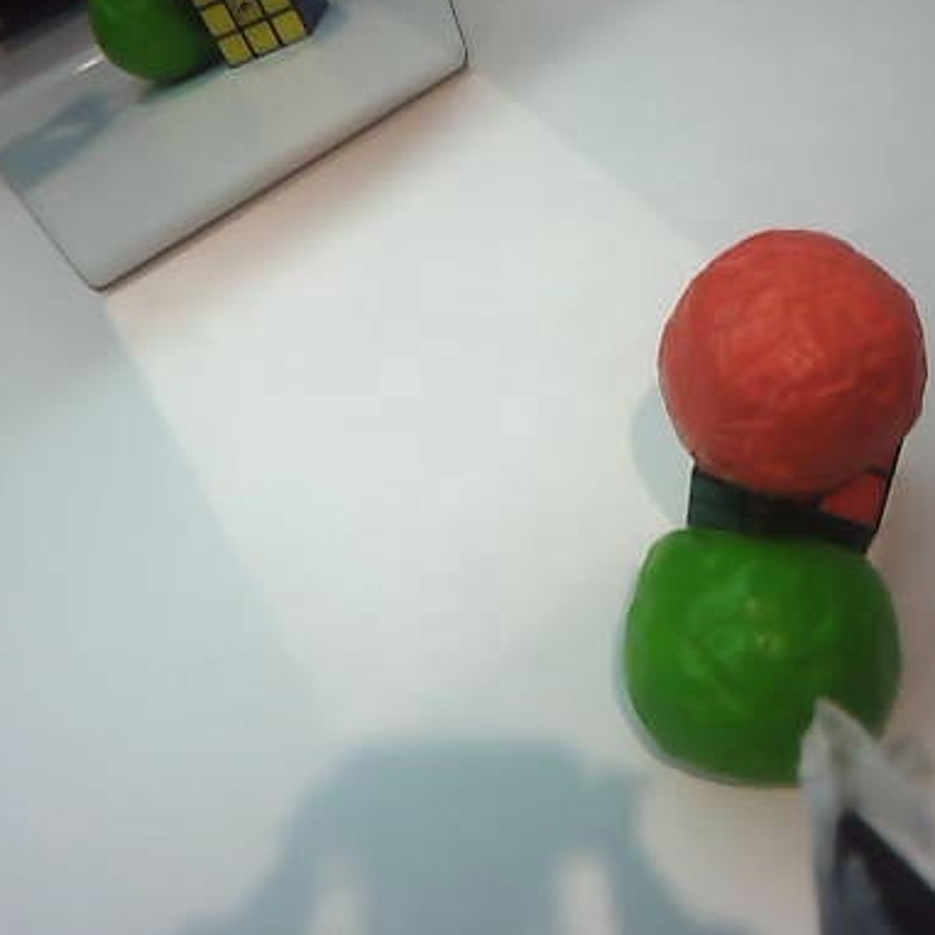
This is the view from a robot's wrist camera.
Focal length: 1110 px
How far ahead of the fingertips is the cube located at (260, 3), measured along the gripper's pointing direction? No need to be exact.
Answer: 0.40 meters
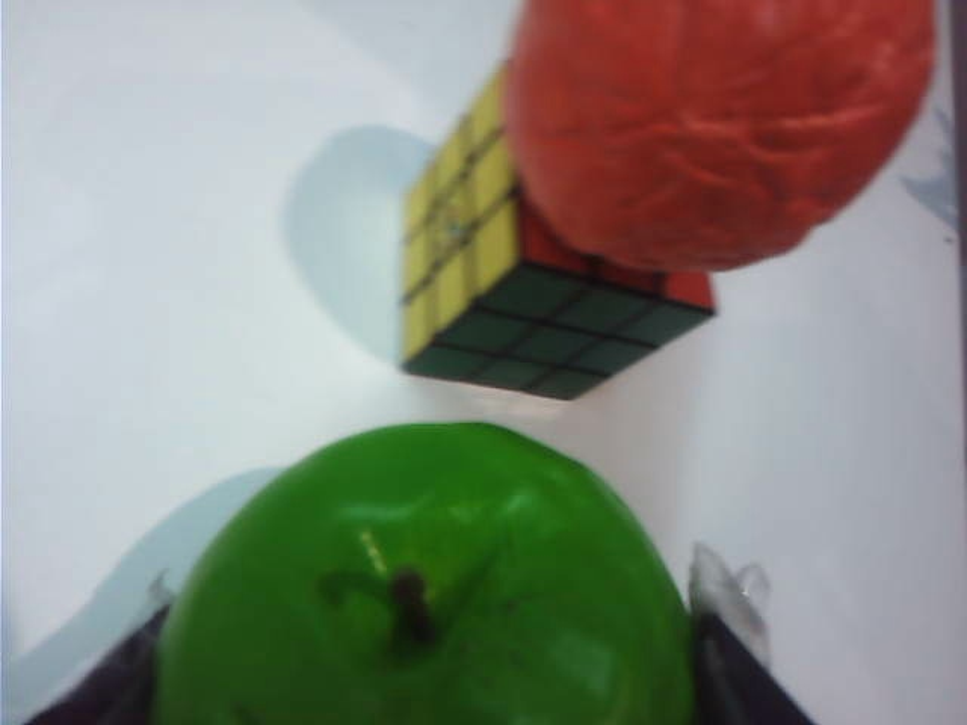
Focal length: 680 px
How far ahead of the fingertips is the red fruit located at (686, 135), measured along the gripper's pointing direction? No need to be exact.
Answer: 0.04 meters
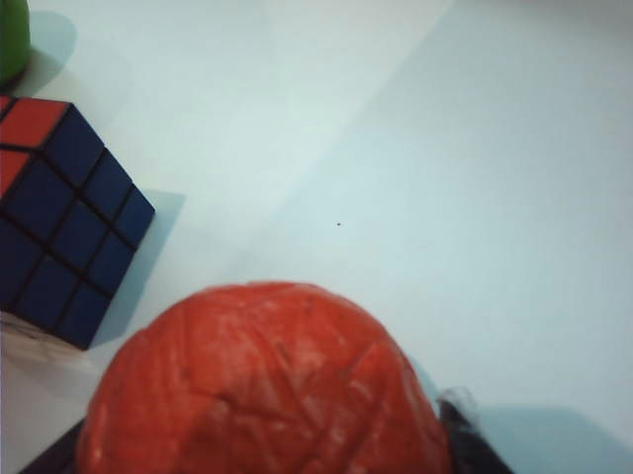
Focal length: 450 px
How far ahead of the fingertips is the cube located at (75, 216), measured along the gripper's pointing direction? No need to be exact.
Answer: 0.05 meters
